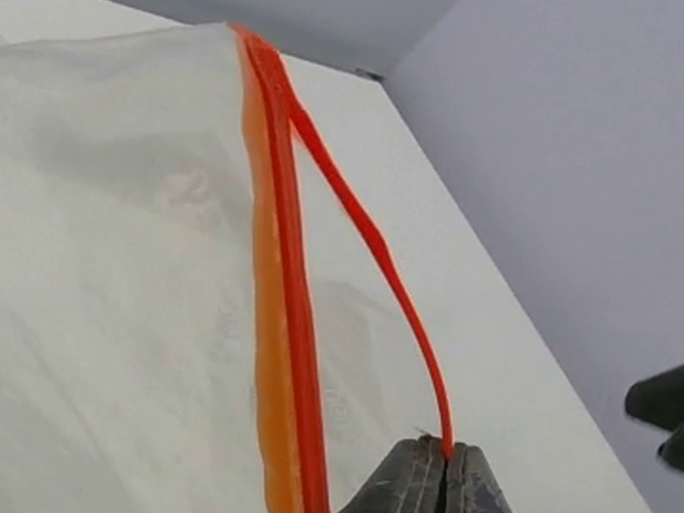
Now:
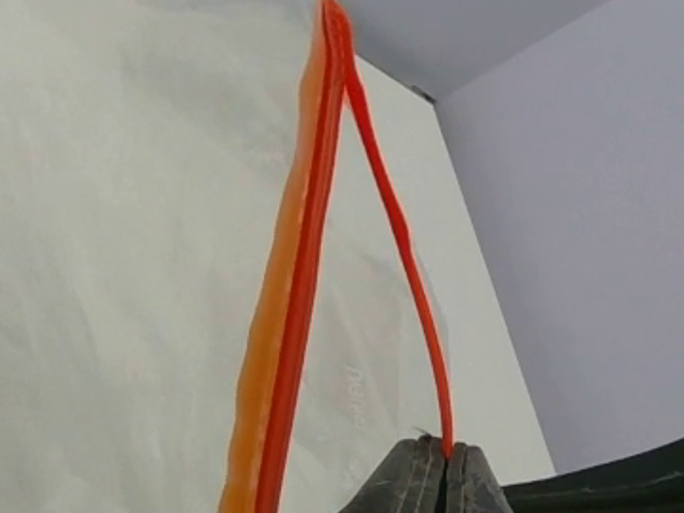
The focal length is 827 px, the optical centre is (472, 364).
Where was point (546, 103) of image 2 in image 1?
[490, 52]
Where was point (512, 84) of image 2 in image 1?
[452, 42]
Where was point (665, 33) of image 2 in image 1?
out of view
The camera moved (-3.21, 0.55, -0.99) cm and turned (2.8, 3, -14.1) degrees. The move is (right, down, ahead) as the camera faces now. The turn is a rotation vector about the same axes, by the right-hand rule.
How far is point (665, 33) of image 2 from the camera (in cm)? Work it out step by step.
Same point in image 1: out of view, so can't triangulate
Depth ~ 86.0 cm
